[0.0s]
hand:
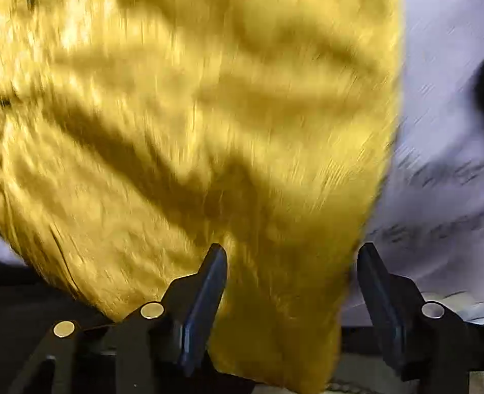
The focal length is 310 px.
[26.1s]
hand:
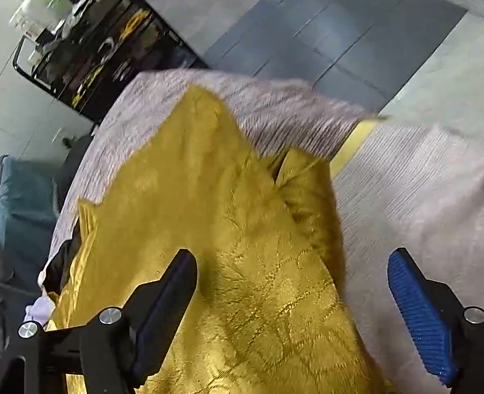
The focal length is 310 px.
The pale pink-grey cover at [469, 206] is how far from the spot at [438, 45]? Taking depth into account, the spot at [438, 45] and the pale pink-grey cover at [469, 206] are 1113mm apart.
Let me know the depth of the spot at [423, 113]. The spot at [423, 113] has a depth from the camera of 861mm.
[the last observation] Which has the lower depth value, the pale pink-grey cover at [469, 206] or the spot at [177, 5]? Between the pale pink-grey cover at [469, 206] and the spot at [177, 5], the one closer to the camera is the pale pink-grey cover at [469, 206].
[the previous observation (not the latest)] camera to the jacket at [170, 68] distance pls The z-distance from the camera to the jacket at [170, 68] is 144mm.
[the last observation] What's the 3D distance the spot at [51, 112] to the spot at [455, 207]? The distance separating the spot at [51, 112] and the spot at [455, 207] is roughly 1551mm.
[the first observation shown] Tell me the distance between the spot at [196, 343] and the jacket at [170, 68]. As the crow flies, the spot at [196, 343] to the jacket at [170, 68] is 123mm.
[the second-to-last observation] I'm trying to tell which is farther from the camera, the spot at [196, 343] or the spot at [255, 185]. Of the spot at [196, 343] and the spot at [255, 185], the one sitting further away is the spot at [255, 185].
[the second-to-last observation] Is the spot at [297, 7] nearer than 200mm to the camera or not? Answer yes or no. Yes.
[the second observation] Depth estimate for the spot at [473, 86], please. The spot at [473, 86] has a depth from the camera of 780mm.
